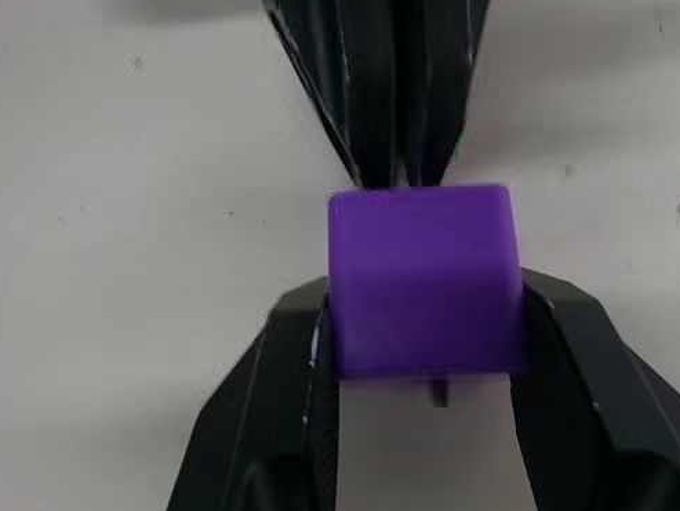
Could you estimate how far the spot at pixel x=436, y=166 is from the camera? 3.4 inches
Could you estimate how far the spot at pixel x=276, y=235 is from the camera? 4.3 inches
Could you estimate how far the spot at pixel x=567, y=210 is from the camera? 4.2 inches
